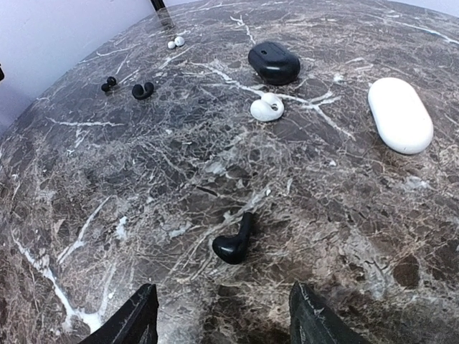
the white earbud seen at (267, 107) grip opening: 0.7 in
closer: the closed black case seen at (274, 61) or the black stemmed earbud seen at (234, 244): The black stemmed earbud
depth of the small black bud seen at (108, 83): 13.0 in
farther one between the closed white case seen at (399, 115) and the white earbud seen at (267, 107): The white earbud
